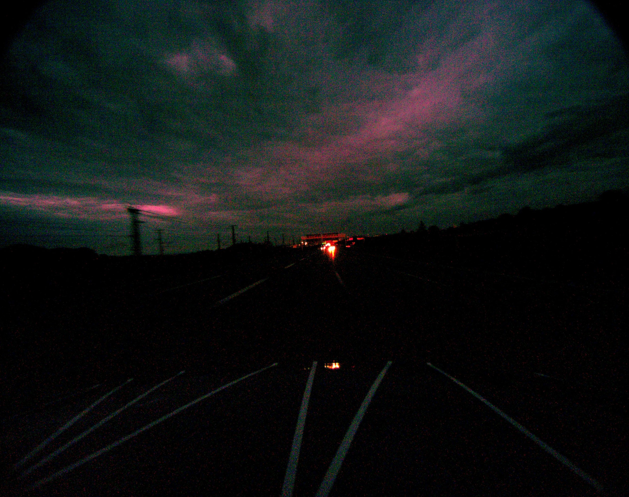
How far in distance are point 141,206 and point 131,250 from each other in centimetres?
828

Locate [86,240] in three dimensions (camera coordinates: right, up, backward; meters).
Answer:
(-38.63, 1.70, -37.13)

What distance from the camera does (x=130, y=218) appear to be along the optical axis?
39.9 m

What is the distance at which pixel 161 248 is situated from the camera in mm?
77125

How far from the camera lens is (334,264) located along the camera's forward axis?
21.8 m

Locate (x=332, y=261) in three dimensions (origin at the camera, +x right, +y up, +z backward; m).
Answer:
(1.90, -1.22, -25.41)

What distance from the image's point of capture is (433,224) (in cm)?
7325

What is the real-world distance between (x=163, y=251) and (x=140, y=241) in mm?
42459

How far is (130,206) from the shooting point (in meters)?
39.8

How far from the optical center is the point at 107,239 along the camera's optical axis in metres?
40.3

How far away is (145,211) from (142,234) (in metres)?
4.35

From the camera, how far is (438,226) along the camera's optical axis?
72.4 m

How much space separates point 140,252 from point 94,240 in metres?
6.85

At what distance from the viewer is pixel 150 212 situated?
42.0m

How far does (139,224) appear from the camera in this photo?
4064 cm

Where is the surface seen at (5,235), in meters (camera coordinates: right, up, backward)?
(-38.66, 1.91, -27.50)
